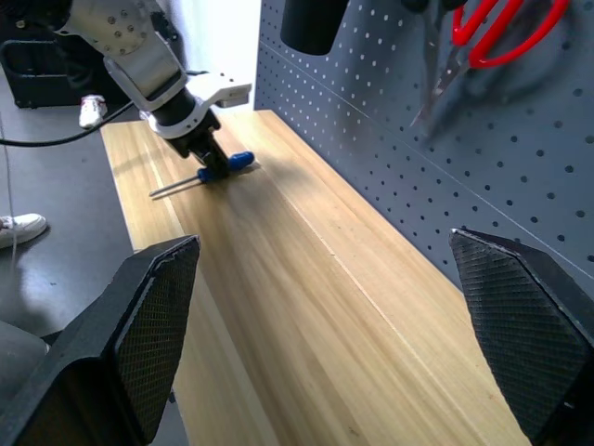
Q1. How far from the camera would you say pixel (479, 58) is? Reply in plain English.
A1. I'd estimate 11.5 inches.

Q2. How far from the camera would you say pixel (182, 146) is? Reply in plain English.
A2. I'd estimate 17.0 inches.

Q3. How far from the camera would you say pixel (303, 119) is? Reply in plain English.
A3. I'd estimate 23.7 inches.

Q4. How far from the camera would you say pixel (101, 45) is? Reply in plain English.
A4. I'd estimate 12.3 inches.

